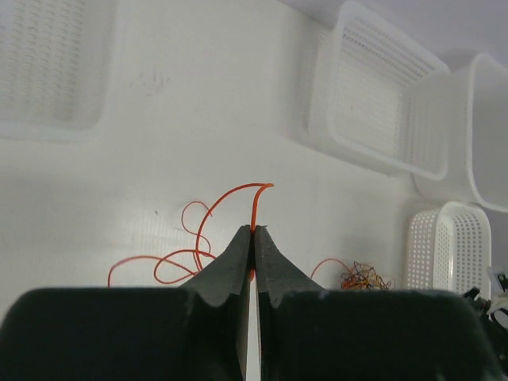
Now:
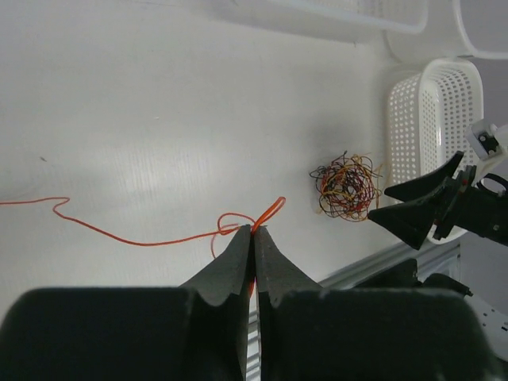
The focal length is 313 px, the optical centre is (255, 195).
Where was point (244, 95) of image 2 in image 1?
[301, 197]
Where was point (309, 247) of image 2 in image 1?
hidden
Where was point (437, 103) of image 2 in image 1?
[451, 235]
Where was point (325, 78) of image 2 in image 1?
[362, 197]
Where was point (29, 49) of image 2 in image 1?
[173, 140]
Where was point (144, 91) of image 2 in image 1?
[234, 180]
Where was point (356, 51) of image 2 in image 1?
[389, 182]
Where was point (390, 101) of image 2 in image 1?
[411, 225]
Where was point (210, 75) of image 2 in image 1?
[280, 178]
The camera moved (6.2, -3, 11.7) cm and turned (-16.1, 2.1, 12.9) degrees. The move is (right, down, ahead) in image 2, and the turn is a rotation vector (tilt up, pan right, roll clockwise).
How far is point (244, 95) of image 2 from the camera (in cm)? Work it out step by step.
Match in image 1: (301, 197)
Lens distortion: small
Without the rotation = (301, 197) rotated by (16.1, -2.1, -12.9) degrees = (280, 98)
Shift in x = 280 - 244 = 36 px
Pixels from centre = 280 - 255 = 25 px
Depth = (focal length × move right - pixels from centre × move ahead) / shift = (313 × 6.2 - 25 × 11.7) / 36 = (1940.6 - 292.5) / 36 = 1648.1 / 36 = 45.8 cm
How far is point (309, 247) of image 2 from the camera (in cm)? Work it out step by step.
Match in image 1: hidden, so can't triangulate
Estimated depth ≈ 54.7 cm
